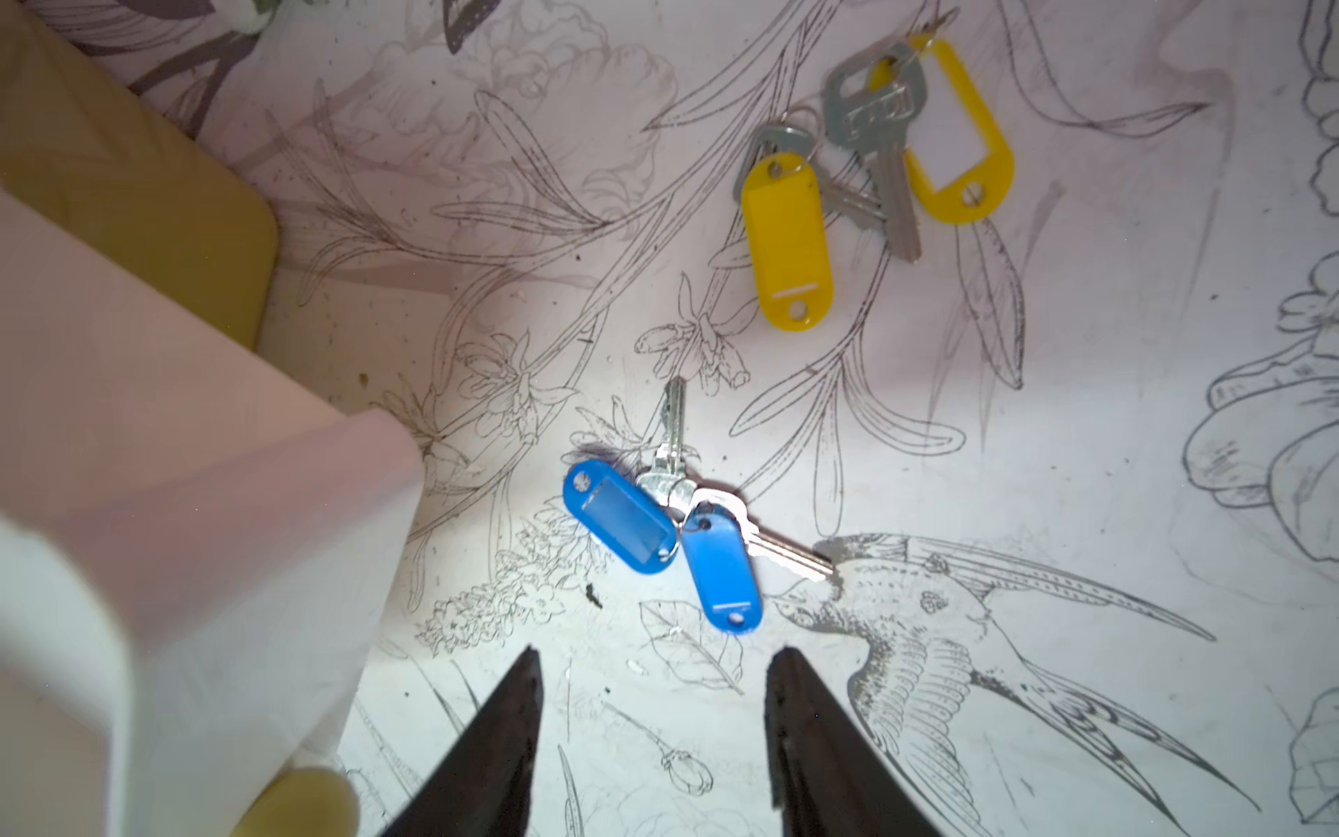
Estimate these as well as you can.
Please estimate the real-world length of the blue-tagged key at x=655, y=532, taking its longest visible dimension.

0.049 metres

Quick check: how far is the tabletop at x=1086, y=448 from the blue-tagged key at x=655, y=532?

0.133 metres

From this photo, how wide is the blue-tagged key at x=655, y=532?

0.024 metres

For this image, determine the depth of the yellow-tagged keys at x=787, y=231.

0.141 metres

